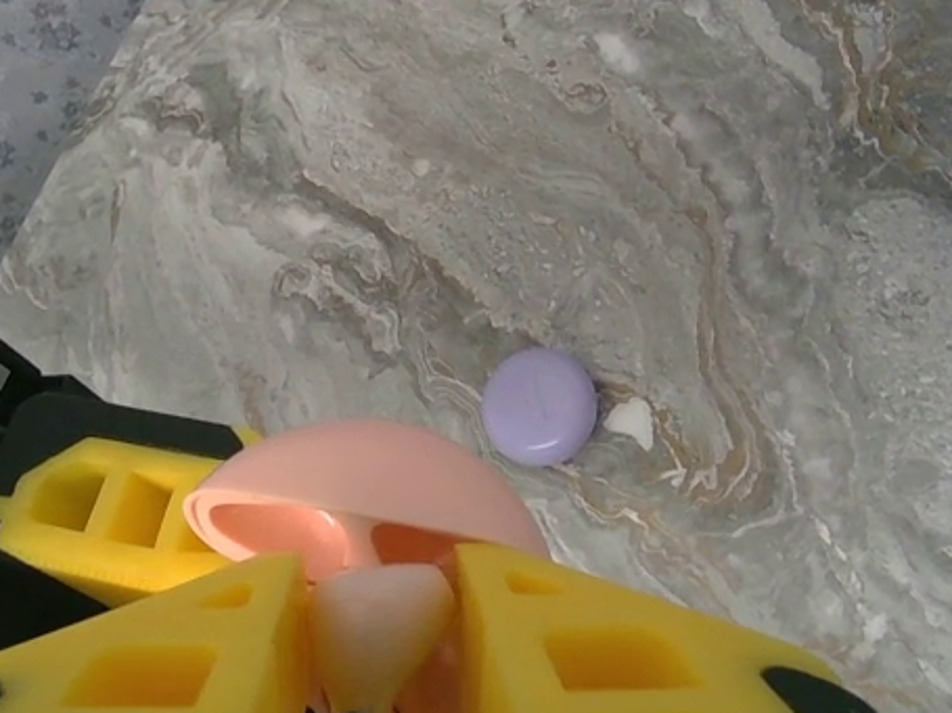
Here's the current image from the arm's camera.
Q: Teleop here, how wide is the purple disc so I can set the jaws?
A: about 4.7 cm
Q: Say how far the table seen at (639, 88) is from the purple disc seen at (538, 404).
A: about 15.8 cm
